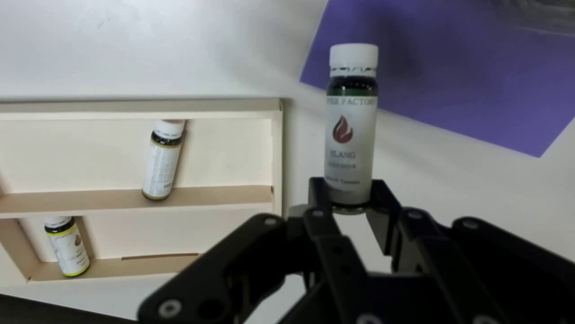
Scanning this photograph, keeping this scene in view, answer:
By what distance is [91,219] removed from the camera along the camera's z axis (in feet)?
1.049

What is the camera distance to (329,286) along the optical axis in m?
0.084

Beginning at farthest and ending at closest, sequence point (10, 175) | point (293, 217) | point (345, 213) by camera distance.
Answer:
1. point (10, 175)
2. point (345, 213)
3. point (293, 217)

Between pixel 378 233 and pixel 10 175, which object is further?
pixel 10 175

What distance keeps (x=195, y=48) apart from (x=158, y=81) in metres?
0.040

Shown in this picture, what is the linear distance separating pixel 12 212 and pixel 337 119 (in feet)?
0.973

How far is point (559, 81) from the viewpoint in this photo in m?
0.284

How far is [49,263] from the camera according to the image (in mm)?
341

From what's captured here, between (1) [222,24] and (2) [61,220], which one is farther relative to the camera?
(2) [61,220]

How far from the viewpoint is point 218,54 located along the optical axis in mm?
248

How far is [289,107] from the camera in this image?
0.908ft

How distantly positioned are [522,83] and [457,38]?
79 mm

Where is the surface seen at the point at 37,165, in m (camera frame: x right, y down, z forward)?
(-0.215, 0.002, 0.282)

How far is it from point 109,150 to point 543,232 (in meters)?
0.475

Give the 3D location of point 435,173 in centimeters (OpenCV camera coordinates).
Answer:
(14.5, 0.9, 32.8)

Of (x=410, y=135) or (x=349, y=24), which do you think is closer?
(x=349, y=24)

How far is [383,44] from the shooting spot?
25.5 centimetres

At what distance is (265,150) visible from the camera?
296 millimetres

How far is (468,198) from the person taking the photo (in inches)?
13.79

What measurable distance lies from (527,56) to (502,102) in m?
0.040

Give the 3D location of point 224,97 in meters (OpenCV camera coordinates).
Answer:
(-0.052, -0.053, 0.267)

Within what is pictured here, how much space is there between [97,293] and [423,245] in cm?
40.2

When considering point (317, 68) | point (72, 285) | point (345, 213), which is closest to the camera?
point (345, 213)
